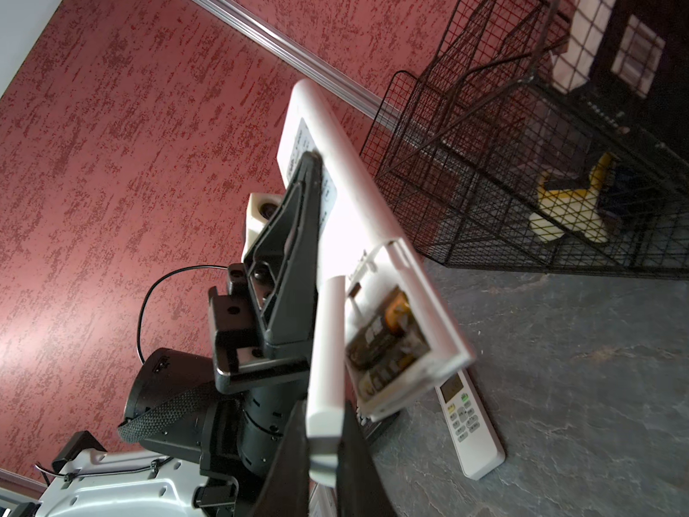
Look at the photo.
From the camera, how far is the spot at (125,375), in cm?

57.6 centimetres

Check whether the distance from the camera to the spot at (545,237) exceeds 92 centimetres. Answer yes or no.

No

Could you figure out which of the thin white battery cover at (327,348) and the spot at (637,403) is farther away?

The spot at (637,403)

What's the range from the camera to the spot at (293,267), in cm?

12.9 centimetres

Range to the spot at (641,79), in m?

0.187 metres

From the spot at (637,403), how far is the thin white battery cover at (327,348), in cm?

32.6 centimetres

